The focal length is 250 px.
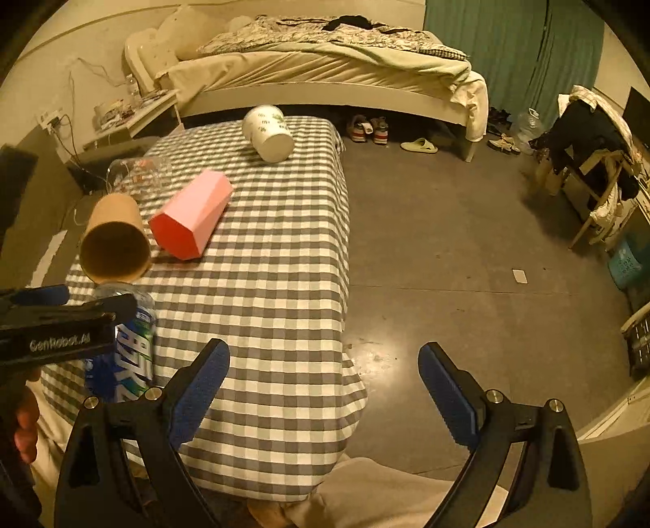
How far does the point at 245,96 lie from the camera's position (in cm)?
108.8

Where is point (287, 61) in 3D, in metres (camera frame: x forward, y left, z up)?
(0.942, 0.196, 1.096)

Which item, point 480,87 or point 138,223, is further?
point 480,87

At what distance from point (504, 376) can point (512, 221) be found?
2.812 feet

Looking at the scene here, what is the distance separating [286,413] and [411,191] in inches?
45.78

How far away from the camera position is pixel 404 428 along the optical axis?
58.3cm

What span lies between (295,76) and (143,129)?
0.83 m

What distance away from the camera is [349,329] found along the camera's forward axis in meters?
0.75

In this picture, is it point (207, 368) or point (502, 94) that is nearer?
point (207, 368)

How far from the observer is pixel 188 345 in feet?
0.64

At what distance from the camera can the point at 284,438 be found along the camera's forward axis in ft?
0.52

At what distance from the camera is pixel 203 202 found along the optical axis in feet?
0.74

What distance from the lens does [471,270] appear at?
34.32 inches

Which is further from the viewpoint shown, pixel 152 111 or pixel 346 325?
pixel 152 111

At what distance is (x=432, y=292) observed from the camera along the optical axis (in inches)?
32.19

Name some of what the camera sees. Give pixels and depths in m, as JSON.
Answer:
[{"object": "grey floor", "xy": [467, 252], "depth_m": 0.921}, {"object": "bed", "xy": [325, 69], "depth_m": 0.979}, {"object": "slipper", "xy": [419, 145], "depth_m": 1.331}]

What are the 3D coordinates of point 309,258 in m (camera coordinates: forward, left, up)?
(0.248, 0.015, 0.014)

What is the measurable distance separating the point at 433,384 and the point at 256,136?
35.7cm
